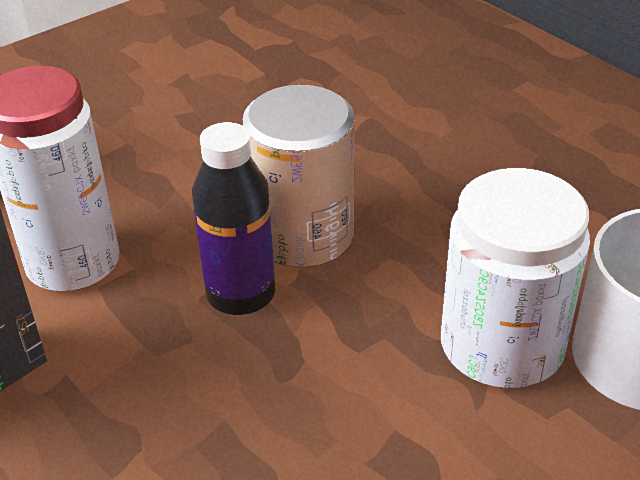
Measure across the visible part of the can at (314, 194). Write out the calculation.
Actual size ~ 12.5 cm
Opposite edges: (290, 85), (330, 261)
Apparent size = sqrt((330 - 290)**2 + (261 - 85)**2) = 180 px
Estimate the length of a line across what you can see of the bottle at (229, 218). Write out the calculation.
Actual size ~ 4.6 cm
Opposite edges: (196, 221), (269, 215)
Apparent size = sqrt((269 - 196)**2 + (221 - 215)**2) = 73 px
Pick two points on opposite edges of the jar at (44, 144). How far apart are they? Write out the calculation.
Actual size ~ 15.3 cm
Opposite edges: (28, 67), (74, 289)
Apparent size = sqrt((74 - 28)**2 + (289 - 67)**2) = 227 px
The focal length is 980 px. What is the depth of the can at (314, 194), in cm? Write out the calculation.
Depth = focal length * actual size / apparent size = 980 * 12.5 / 180 = 68.1 cm
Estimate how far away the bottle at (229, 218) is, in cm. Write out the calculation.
Depth = focal length * actual size / apparent size = 980 * 4.6 / 73 = 61.8 cm
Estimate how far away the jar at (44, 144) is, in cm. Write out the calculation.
Depth = focal length * actual size / apparent size = 980 * 15.3 / 227 = 66.1 cm
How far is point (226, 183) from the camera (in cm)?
59.5
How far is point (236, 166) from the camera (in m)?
0.59
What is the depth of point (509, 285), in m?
0.55
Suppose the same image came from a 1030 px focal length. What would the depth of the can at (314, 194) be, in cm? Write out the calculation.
Depth = focal length * actual size / apparent size = 1030 * 12.5 / 180 = 71.5 cm
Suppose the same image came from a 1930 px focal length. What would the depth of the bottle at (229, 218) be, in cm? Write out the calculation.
Depth = focal length * actual size / apparent size = 1930 * 4.6 / 73 = 121.6 cm
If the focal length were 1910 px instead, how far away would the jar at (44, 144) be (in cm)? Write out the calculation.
Depth = focal length * actual size / apparent size = 1910 * 15.3 / 227 = 128.7 cm
